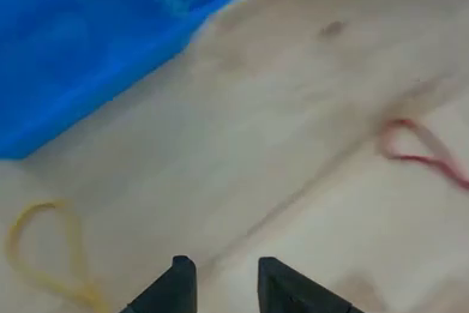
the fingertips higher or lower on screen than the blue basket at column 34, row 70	lower
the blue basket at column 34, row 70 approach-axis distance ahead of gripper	135 millimeters
